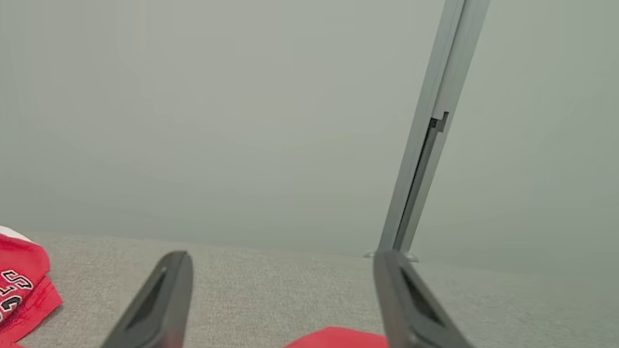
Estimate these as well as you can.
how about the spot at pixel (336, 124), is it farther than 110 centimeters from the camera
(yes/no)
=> No.
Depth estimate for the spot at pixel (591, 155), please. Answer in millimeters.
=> 833 millimeters.
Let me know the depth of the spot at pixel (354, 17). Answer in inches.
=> 27.2 inches.
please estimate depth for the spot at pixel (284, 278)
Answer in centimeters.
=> 42.0 centimeters.
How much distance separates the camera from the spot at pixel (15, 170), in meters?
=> 0.664 meters.
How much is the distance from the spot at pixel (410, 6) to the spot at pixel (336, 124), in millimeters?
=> 199 millimeters.
